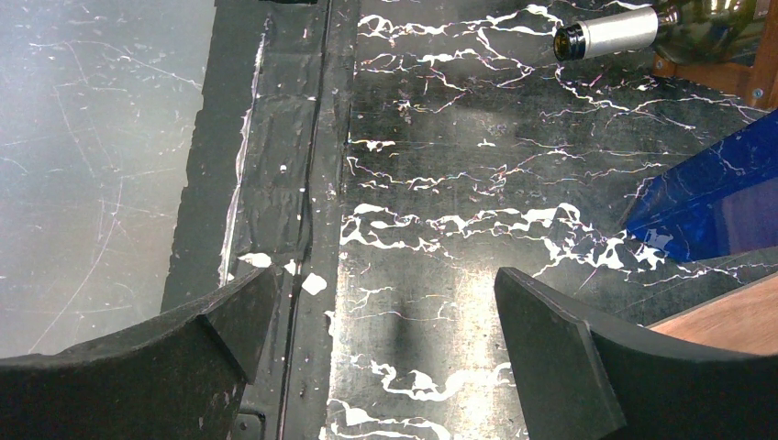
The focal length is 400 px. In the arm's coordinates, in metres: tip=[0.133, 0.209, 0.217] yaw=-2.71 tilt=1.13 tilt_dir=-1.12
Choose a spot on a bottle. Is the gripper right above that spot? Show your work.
Bottle: at (698, 31)
Spot straight below the gripper: (392, 304)
Error right in the picture ≈ 0.232 m
Error up in the picture ≈ 0.194 m
Picture right, in the arm's axes = (cos(yaw), sin(yaw)) = (cos(-2.71), sin(-2.71)) = (-0.908, -0.418)
Picture up, in the arm's axes = (-sin(yaw), cos(yaw)) = (0.418, -0.908)
Move = error right * picture right + error up * picture up = 0.232 * (-0.908, -0.418) + 0.194 * (0.418, -0.908) = (-0.130, -0.273) m
New position = tip + move = (0.133, 0.209) + (-0.130, -0.273) = (0.003, -0.064) m
Distance to move = sqrt((-0.130)^2 + (-0.273)^2) = 0.302 m
Lined up (within 0.02 m)? 0.302 >= 0.02, so no
